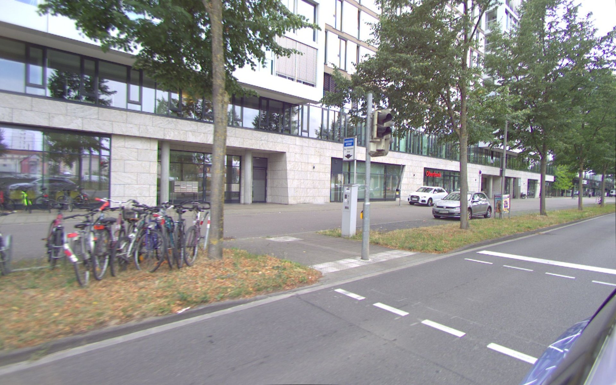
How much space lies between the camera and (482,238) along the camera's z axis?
9.37m

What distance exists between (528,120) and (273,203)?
15.5 metres

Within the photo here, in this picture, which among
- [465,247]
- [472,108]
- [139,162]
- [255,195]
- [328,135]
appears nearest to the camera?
[465,247]

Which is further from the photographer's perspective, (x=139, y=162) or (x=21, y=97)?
(x=139, y=162)

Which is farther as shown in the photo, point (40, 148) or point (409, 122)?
point (40, 148)

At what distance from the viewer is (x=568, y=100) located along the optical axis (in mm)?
15145

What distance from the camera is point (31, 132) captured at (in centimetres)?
1522

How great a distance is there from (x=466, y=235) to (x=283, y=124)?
15546 mm

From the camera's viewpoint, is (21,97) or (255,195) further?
(255,195)

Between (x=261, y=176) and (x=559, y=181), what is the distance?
242 ft

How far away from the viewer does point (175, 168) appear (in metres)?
26.8

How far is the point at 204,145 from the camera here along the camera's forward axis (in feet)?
65.8

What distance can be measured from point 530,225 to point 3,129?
23022mm

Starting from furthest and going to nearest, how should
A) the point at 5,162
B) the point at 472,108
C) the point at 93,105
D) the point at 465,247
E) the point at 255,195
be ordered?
the point at 255,195
the point at 5,162
the point at 93,105
the point at 472,108
the point at 465,247

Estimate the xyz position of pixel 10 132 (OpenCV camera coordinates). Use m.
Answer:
(-13.58, -2.53, 14.75)

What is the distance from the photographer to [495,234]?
9.93 meters

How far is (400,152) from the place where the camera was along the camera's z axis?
102 ft

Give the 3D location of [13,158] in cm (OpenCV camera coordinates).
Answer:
(-1785, -176, 1957)

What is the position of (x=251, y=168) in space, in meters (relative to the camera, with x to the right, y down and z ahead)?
(-3.80, -1.40, 23.16)

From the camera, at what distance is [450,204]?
673 inches

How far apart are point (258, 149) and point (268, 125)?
180 centimetres

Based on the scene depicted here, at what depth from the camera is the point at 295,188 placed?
2301 centimetres

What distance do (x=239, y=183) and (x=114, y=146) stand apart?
27.8 feet
